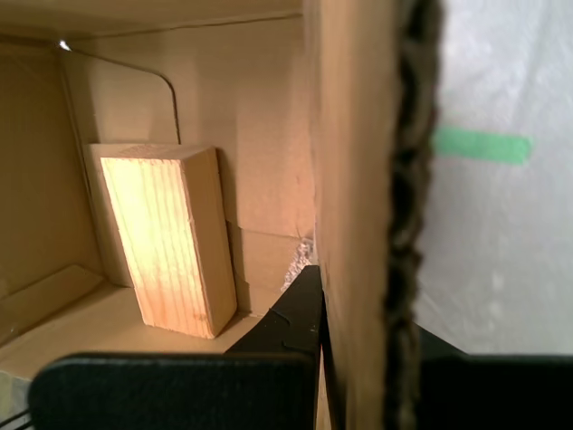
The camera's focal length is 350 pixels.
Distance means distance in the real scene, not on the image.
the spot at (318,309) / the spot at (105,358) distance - 49 mm.
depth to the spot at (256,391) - 36 mm.
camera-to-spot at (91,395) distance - 36 mm.
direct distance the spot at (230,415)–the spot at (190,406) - 4 mm.
